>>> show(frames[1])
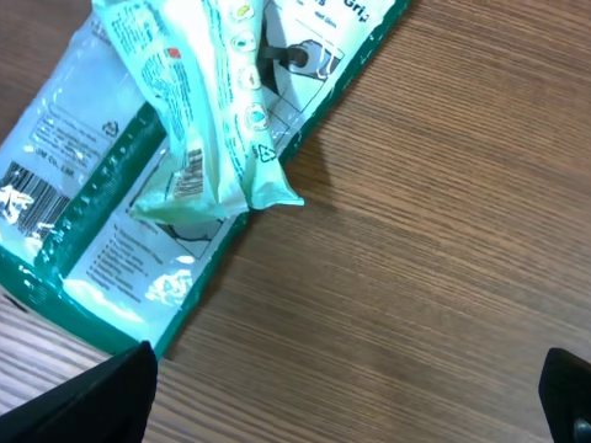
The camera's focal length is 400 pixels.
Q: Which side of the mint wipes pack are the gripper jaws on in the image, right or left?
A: right
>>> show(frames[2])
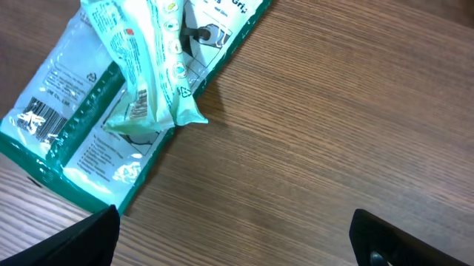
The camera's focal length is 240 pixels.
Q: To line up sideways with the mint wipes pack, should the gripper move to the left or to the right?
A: left
